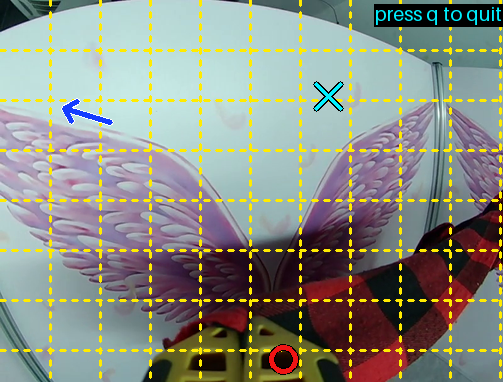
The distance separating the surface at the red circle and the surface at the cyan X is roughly 20 in.
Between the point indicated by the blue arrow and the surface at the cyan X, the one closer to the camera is the point indicated by the blue arrow.
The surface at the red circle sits 3 in from the camera.
